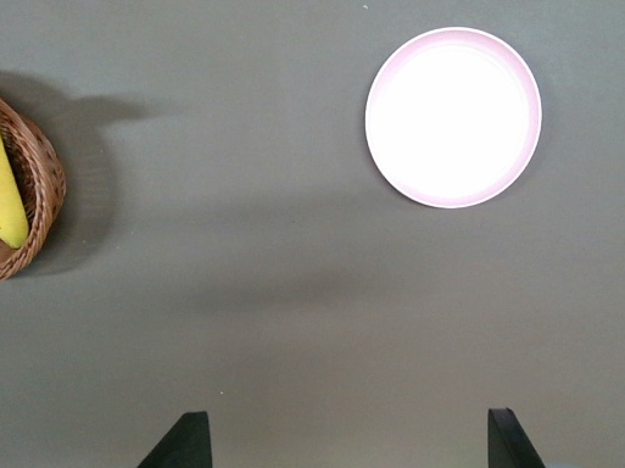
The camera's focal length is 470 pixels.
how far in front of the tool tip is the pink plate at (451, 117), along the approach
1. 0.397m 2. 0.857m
1
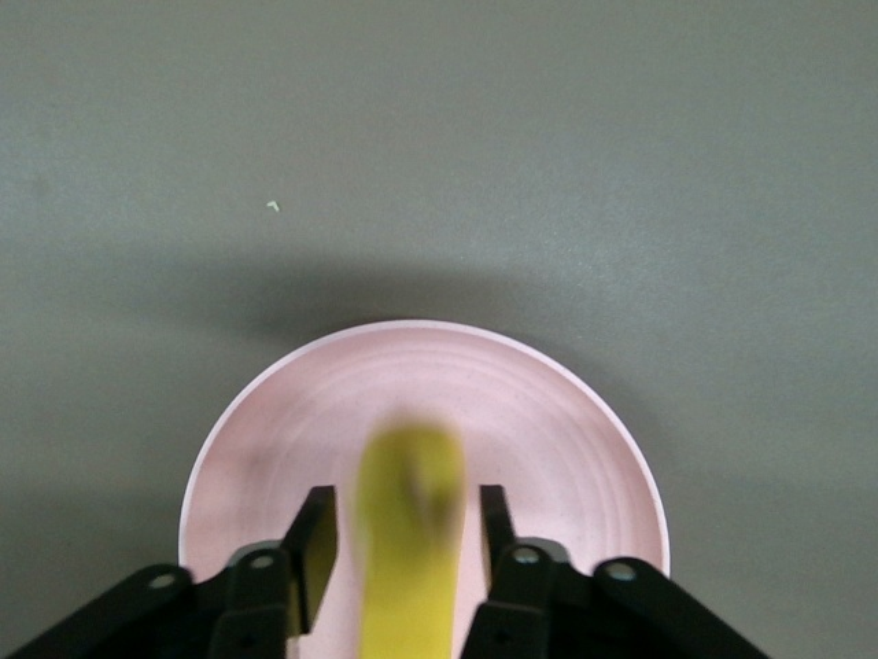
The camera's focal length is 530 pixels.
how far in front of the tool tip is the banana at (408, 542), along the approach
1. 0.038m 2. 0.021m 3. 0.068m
1
